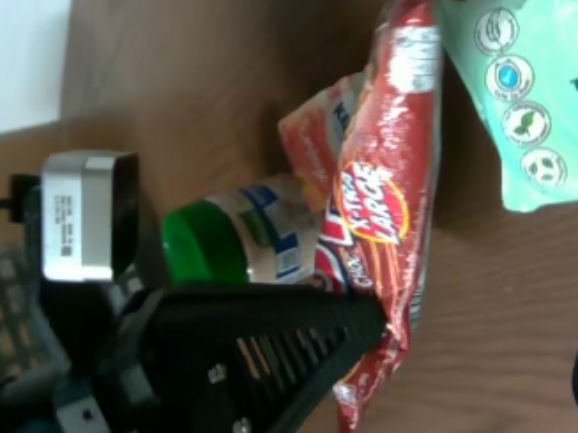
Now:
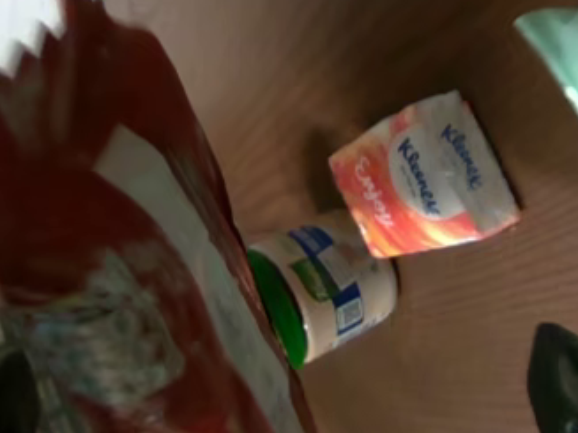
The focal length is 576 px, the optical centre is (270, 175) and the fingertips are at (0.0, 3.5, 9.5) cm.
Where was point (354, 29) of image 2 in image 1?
[301, 18]
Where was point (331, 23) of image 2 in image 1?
[283, 13]
